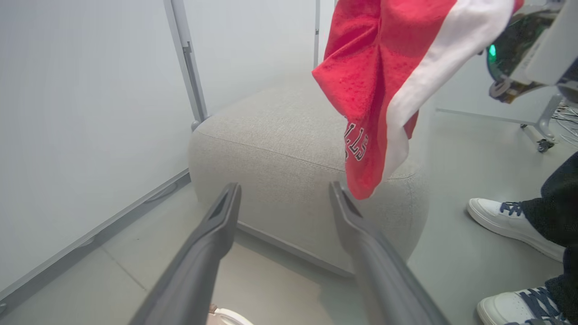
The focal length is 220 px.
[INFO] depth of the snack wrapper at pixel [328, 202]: Not visible.
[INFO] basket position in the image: No basket in view.
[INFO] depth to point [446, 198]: 30.0 inches.
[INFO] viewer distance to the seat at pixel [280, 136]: 17.7 inches.
